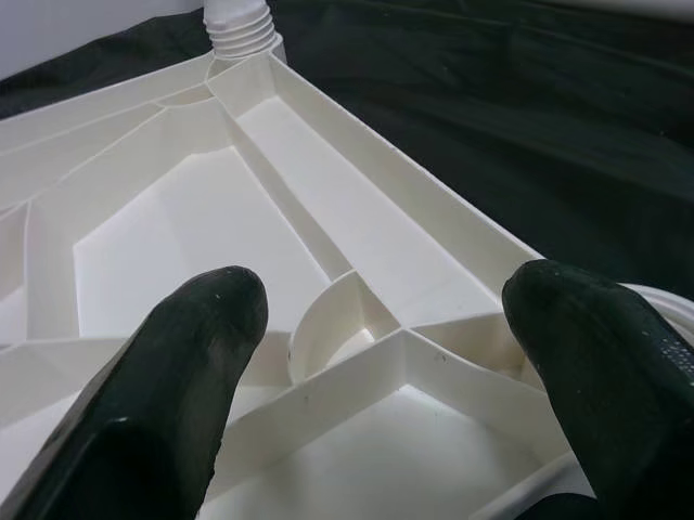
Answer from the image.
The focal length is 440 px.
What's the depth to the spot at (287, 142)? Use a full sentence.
The range from the camera to the spot at (287, 142) is 279 mm.
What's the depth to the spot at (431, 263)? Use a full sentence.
The range from the camera to the spot at (431, 263) is 185 mm.
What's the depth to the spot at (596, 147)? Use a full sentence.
The range from the camera to the spot at (596, 147) is 261 mm.
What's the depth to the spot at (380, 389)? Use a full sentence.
The range from the camera to the spot at (380, 389) is 149 mm.
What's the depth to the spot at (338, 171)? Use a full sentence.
The range from the camera to the spot at (338, 171) is 247 mm.
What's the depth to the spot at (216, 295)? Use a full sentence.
The range from the camera to the spot at (216, 295) is 80 mm.
